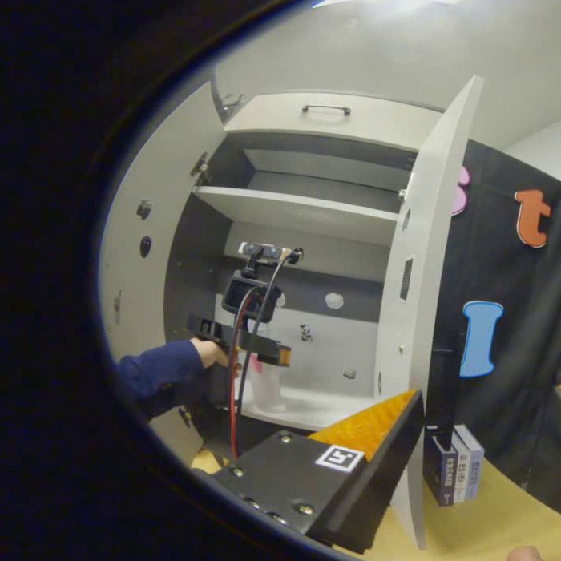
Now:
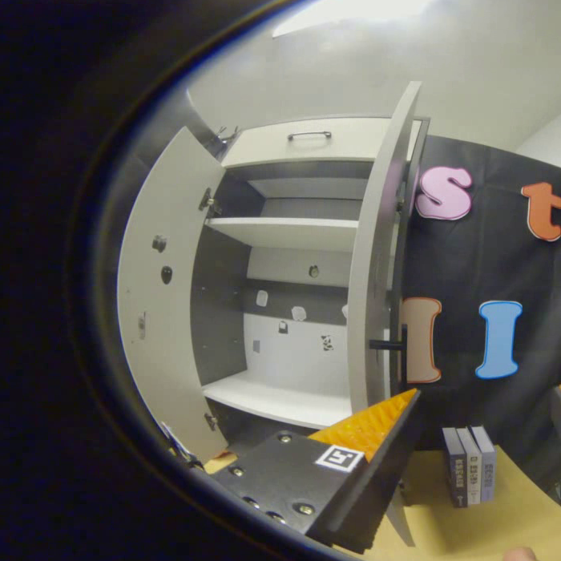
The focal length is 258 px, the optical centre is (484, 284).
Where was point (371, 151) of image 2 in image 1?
[393, 136]
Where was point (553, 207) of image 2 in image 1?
[541, 215]
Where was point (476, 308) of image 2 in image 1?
[460, 307]
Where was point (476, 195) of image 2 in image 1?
[472, 194]
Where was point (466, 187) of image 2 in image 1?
[464, 184]
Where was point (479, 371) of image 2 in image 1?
[458, 369]
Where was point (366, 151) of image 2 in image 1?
[383, 135]
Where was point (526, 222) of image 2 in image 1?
[515, 226]
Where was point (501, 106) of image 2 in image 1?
[497, 108]
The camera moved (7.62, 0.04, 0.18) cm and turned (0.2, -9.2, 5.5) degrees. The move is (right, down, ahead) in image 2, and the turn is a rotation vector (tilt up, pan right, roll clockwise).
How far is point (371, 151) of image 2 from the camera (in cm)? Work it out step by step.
Same point in image 1: (393, 136)
Lens distortion: too large to triangulate
Estimated depth ≈ 38.4 cm
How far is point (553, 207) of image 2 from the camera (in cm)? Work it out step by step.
Same point in image 1: (541, 215)
Lens distortion: too large to triangulate
Estimated depth ≈ 83.7 cm
